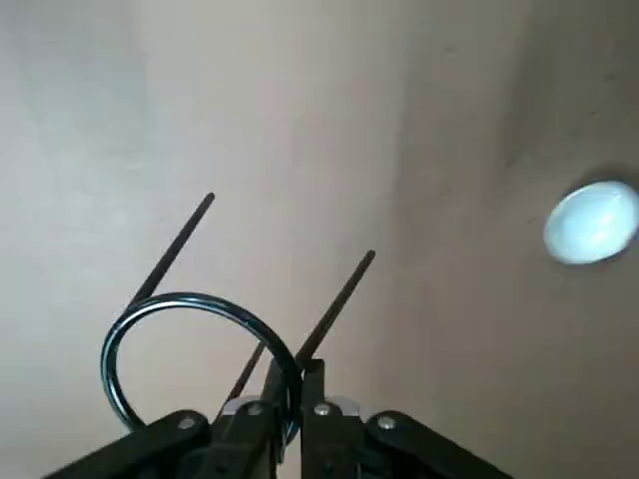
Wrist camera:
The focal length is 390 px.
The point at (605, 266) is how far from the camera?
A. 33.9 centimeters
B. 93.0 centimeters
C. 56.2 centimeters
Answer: A.
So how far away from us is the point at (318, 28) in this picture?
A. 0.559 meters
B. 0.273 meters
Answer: B.
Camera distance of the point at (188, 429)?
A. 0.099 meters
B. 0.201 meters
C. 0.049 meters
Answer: A.
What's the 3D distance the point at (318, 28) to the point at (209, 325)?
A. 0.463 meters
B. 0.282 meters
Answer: B.
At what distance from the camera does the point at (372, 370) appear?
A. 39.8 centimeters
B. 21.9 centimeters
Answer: A.
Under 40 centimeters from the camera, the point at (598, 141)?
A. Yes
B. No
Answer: A.
